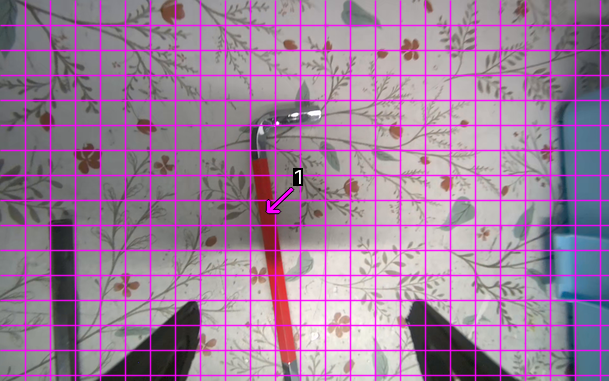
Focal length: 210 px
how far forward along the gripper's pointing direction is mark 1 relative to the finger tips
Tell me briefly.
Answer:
5.9 cm.
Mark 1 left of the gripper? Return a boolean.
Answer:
true
